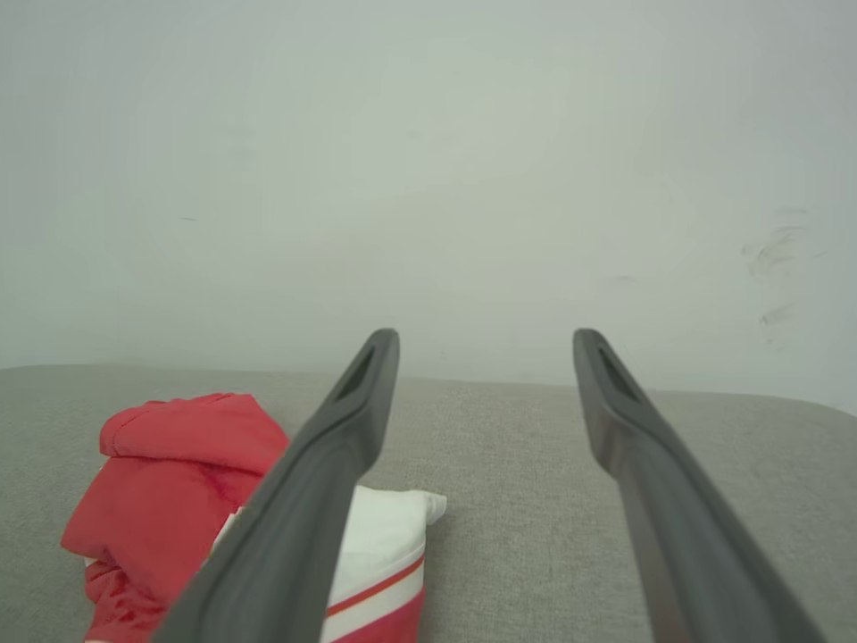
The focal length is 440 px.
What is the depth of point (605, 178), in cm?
57.4
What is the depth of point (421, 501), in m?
0.25
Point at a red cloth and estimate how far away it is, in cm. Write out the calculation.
Location: (196, 447)
Endpoints: (85, 588), (226, 394)
Size in the image = sqrt((226 - 85)**2 + (588 - 394)**2) = 240 px
True size ~ 16.0 cm
Depth = focal length * true size / size in the image = 440 * 16.0 / 240 = 29.3 cm
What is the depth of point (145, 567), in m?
0.23
